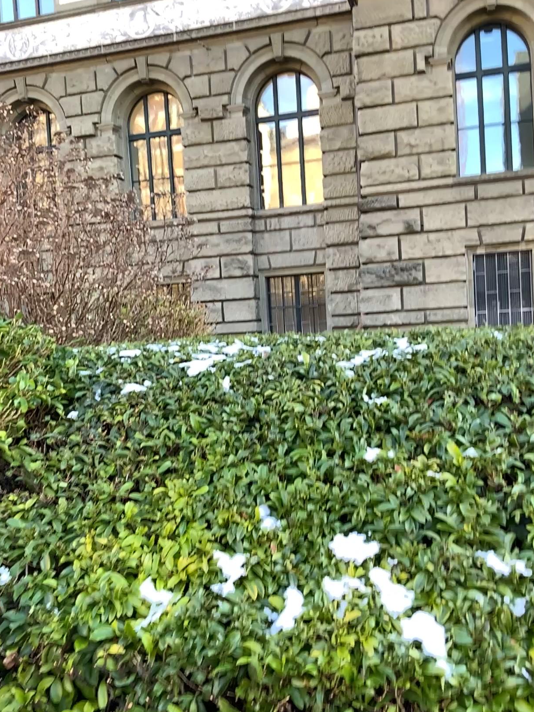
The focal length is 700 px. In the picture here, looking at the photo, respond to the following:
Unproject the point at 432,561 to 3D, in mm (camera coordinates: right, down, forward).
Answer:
(495, 615, 2085)

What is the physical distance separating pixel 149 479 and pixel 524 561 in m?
1.31

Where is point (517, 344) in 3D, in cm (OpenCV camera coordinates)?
(117, -5, 323)

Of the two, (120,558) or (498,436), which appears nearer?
(120,558)

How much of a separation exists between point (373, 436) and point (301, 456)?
29 cm

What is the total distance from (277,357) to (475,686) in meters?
1.83

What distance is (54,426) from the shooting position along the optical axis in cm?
290

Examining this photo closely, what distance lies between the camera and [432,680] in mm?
1779

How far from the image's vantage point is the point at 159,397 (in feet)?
9.95

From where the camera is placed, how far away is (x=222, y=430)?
2731 mm

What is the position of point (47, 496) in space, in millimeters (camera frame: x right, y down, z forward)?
(-811, 519, 2586)

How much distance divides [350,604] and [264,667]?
30 cm

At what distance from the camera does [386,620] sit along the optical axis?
1.94 meters

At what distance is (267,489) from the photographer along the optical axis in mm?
2435

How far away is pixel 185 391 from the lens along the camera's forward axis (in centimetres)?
303

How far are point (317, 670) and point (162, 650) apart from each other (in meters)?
0.46

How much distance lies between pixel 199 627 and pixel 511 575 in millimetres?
908

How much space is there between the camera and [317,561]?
2.15m

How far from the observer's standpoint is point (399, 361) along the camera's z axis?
307 centimetres
